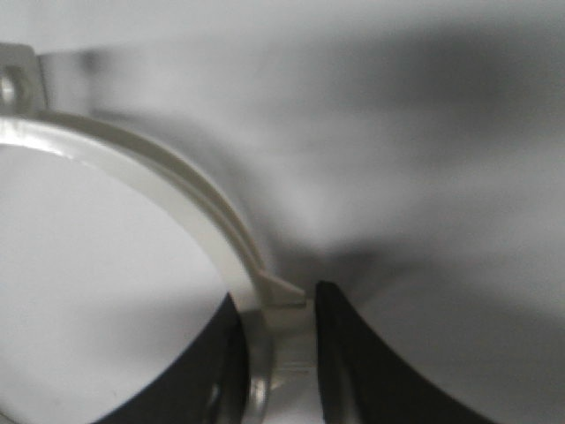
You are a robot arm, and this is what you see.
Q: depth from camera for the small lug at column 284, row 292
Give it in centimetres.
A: 11.0
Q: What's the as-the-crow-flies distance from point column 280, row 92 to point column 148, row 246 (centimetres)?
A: 5.8
